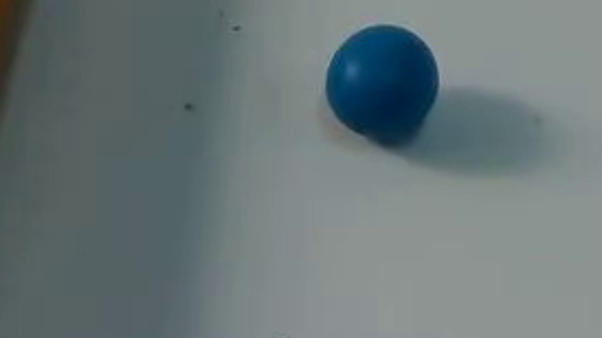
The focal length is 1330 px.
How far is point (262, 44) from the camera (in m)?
0.56
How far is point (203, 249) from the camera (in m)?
0.49
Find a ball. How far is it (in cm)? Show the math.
Pixel: (383, 73)
Edges: (357, 132), (408, 30)
Apparent span = sqrt((408 - 357)**2 + (132 - 30)**2) = 114 px
True span ~ 4.3 cm
Distance from the camera = focal length * true span / apparent span = 1330 * 4.3 / 114 = 50.2 cm
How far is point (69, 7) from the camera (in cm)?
57.8
